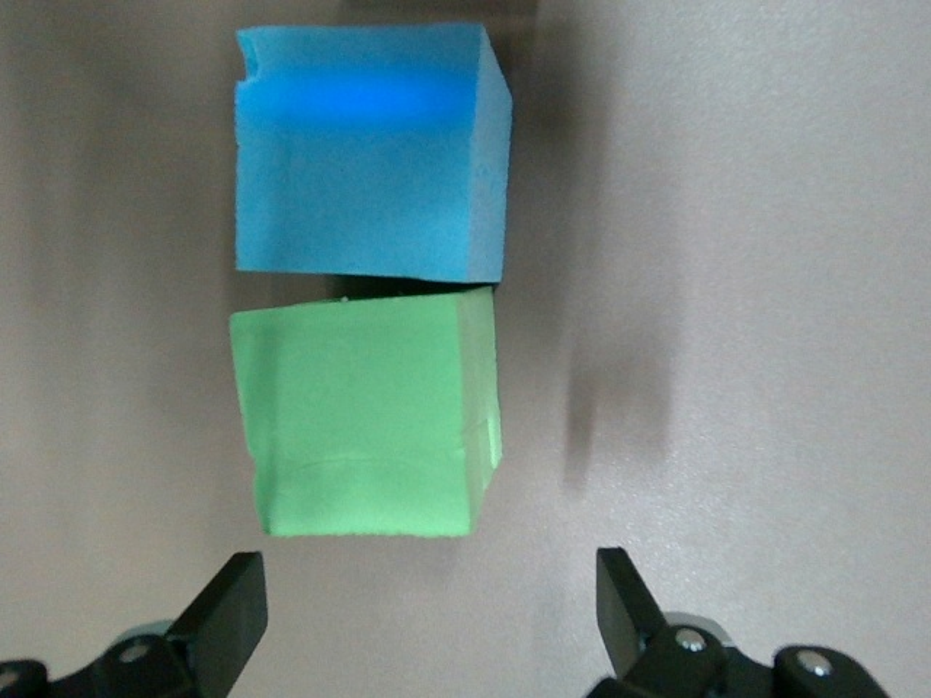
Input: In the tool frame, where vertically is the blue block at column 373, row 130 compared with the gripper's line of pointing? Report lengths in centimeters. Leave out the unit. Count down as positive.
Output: -11.4
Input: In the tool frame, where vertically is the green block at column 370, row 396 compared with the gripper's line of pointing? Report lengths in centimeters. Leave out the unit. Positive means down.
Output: -5.2
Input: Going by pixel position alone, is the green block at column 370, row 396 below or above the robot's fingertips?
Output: above
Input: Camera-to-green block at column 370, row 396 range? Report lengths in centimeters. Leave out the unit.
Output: 13.7
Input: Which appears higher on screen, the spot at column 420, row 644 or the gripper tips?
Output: the gripper tips
